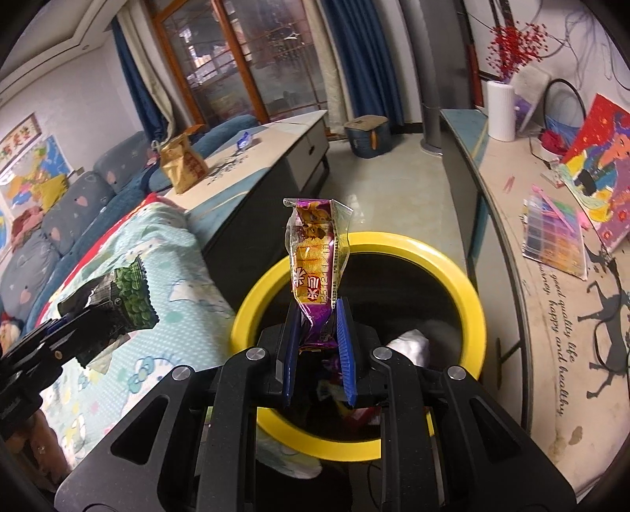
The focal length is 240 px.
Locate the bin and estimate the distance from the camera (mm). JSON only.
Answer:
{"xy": [468, 284], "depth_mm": 218}

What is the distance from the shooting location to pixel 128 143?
212.4 cm

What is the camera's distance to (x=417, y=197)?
1.150 m

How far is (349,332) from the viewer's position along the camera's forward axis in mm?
91

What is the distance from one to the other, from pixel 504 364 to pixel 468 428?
40.6 centimetres

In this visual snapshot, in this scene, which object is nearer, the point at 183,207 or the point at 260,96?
the point at 183,207

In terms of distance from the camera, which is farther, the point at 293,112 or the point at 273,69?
the point at 293,112

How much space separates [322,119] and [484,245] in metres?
1.170

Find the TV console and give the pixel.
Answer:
(551, 299)

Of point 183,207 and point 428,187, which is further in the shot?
point 428,187

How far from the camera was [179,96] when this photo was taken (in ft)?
6.574

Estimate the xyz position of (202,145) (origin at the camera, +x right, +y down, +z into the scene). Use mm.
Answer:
(-851, -804, 1589)

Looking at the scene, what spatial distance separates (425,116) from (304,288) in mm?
1672

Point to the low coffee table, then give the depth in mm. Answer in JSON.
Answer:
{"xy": [284, 133], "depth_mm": 1157}

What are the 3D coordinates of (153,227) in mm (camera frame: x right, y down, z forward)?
(-318, -46, 402)

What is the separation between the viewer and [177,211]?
0.567 metres

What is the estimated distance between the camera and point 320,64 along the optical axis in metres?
1.426

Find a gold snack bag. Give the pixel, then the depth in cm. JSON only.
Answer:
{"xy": [182, 163], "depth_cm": 92.6}

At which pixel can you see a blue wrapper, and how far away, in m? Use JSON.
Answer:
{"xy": [244, 139], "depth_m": 1.120}

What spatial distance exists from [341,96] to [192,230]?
1.552 metres

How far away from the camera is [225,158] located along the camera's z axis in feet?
3.777

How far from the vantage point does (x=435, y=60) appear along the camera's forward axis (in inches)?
37.55
